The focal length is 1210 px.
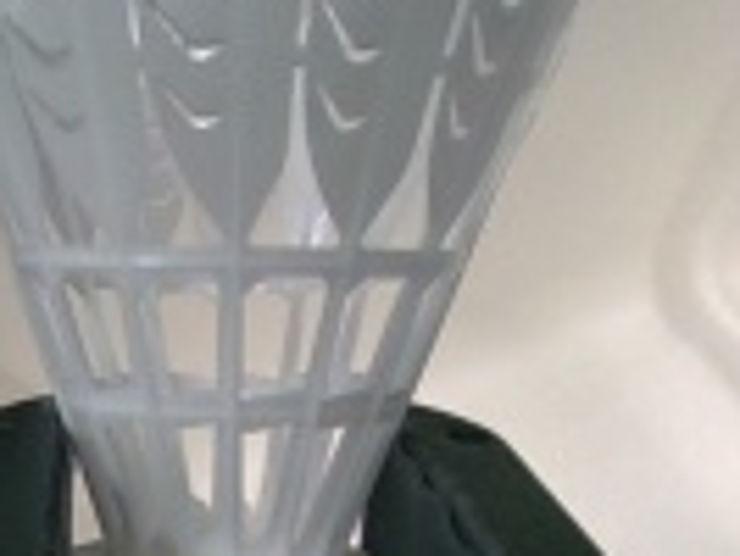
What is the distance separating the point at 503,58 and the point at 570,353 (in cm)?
30.6

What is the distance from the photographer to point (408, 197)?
0.078 meters

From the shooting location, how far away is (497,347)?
14.69 inches

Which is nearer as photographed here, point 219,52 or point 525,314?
point 219,52

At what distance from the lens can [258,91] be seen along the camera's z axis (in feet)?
0.227

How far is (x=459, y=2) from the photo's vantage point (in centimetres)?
7.2

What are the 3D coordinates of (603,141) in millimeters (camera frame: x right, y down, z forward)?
(59, -35, 345)

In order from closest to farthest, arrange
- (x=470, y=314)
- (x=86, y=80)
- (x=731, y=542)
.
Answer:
(x=86, y=80) < (x=731, y=542) < (x=470, y=314)

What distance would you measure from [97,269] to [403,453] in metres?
0.027

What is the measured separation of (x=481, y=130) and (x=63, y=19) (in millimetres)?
26

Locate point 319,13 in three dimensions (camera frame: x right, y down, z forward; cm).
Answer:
(-0.3, -1.4, 6.9)

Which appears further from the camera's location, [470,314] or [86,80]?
[470,314]

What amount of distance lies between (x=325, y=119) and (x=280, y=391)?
0.055ft

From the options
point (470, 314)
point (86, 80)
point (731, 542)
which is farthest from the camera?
point (470, 314)

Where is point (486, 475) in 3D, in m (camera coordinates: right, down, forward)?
(0.008, 0.013, 0.084)

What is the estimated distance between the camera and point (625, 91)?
33.7 centimetres

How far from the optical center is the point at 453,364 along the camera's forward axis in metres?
0.371

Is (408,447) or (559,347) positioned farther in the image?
(559,347)

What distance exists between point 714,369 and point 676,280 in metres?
0.030

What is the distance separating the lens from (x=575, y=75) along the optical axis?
12.83 inches

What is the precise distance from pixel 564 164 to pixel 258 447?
27.4 cm

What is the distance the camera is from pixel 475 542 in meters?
0.075

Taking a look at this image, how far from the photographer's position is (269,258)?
0.073m
